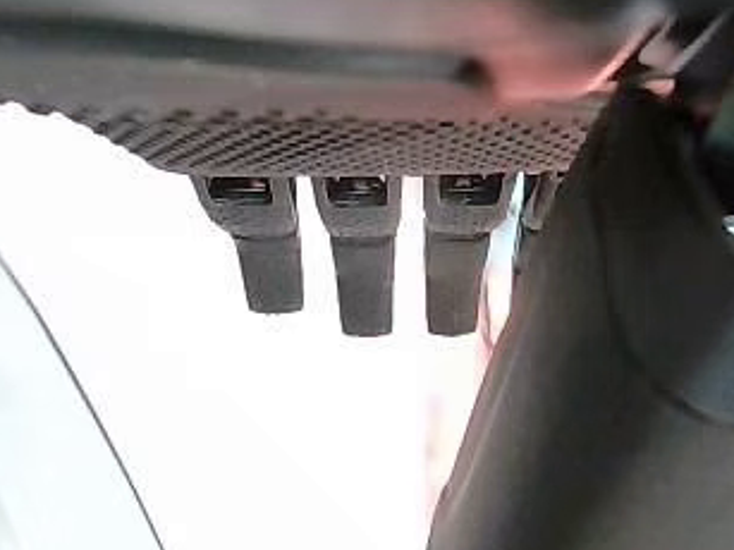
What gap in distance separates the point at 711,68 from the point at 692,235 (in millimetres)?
12

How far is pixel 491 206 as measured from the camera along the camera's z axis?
0.447 feet

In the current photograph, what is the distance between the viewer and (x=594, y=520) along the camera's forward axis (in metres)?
0.06

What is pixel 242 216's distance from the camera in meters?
0.14

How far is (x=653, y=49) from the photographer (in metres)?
0.05

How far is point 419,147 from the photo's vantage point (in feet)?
0.28

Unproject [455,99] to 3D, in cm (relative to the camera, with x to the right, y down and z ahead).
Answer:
(0.7, -1.4, 6.3)

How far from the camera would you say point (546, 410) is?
6.0 centimetres

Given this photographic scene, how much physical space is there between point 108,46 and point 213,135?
2.5cm

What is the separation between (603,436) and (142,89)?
0.05 m

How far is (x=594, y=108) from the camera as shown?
2.85 inches

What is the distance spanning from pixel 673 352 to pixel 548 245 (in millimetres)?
16

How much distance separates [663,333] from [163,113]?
4.9cm

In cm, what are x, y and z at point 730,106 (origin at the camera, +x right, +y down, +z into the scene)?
(2.5, -1.1, 5.1)

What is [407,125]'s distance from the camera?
0.08 metres

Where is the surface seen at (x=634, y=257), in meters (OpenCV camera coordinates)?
(0.019, -0.001, 0.052)

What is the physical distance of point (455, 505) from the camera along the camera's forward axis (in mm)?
74

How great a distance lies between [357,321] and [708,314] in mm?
139
